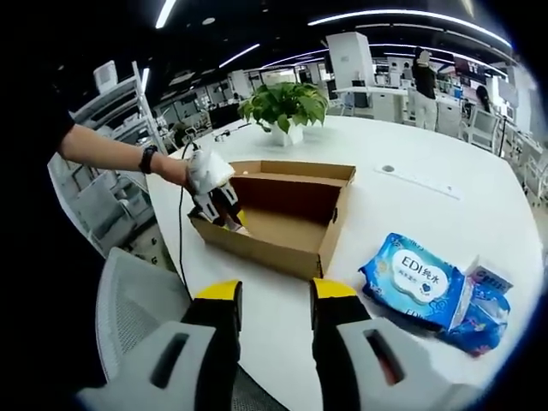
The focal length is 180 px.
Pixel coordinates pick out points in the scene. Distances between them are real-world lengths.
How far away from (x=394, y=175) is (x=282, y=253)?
0.401m

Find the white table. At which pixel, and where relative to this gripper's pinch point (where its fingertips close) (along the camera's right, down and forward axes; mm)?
(429, 205), offset (355, -47, 183)

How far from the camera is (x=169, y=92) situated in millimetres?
4252

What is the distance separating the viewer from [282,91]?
1.895 ft

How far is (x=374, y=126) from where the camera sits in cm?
77.8

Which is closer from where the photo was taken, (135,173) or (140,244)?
(135,173)

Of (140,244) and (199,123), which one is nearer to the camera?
(140,244)

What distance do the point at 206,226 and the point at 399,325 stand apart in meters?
0.393

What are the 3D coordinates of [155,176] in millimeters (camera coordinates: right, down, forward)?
(-799, -170, 1010)

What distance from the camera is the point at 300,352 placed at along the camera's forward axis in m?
0.183

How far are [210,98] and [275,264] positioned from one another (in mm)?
6313

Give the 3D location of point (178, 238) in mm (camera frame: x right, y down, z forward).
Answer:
(-266, 100, 442)

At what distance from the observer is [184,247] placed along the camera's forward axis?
40.9cm

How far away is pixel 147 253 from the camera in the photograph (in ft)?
5.055

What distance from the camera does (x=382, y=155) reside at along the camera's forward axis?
0.532 metres

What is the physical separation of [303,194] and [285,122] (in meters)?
0.365

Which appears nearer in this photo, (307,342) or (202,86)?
(307,342)

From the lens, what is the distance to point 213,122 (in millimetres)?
2701
